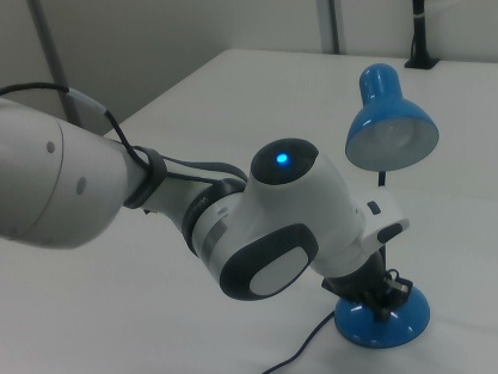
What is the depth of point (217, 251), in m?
0.752
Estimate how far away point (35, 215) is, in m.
0.570
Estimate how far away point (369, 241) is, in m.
0.829
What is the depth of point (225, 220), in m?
0.761
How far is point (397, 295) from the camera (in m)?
0.924
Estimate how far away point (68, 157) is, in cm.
57.5
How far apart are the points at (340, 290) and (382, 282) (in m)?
0.054
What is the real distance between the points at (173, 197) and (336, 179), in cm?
18.2
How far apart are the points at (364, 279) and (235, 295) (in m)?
0.178
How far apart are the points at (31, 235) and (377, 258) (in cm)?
43.0
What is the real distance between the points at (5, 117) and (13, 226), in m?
0.085
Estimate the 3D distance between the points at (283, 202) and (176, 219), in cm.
15.2
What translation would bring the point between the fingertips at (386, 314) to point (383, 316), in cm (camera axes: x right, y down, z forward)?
-0.5, -0.2, -2.3
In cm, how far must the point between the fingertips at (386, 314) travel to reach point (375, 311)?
3.2
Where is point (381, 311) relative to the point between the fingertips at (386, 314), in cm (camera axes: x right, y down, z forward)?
-0.9, -0.9, -3.1
